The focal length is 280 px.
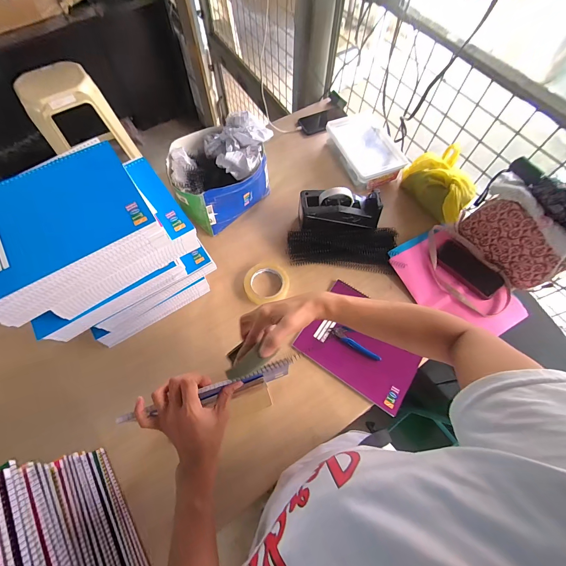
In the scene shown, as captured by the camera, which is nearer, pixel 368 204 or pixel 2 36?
pixel 368 204

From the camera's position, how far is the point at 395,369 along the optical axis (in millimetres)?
595

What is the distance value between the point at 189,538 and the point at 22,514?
19.5 cm

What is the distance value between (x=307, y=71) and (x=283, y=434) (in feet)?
3.616

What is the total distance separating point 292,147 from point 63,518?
0.987 m

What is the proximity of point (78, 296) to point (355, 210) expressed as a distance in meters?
0.604

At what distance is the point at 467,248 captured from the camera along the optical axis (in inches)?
29.91

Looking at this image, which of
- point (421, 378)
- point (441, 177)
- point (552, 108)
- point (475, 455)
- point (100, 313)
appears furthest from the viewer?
point (421, 378)

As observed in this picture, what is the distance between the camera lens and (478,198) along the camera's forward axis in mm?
712

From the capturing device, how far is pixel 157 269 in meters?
0.506

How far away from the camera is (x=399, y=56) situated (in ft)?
2.537

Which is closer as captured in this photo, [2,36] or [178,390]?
[178,390]

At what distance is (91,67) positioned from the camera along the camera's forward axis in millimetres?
1928

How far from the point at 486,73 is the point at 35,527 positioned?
1084mm

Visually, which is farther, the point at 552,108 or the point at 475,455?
the point at 552,108

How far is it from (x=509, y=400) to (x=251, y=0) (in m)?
1.568

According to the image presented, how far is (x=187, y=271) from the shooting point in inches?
22.68

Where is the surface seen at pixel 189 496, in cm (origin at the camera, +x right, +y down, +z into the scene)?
(-11.6, 26.5, 34.0)

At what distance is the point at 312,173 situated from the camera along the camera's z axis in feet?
2.852

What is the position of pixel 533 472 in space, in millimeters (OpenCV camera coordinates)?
(150, 114, 165)

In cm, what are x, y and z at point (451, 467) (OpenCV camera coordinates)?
(12.7, 13.9, 20.7)

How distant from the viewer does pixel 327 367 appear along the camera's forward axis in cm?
62.0

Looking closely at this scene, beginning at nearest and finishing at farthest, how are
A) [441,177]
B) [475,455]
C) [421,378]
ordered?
[475,455], [441,177], [421,378]
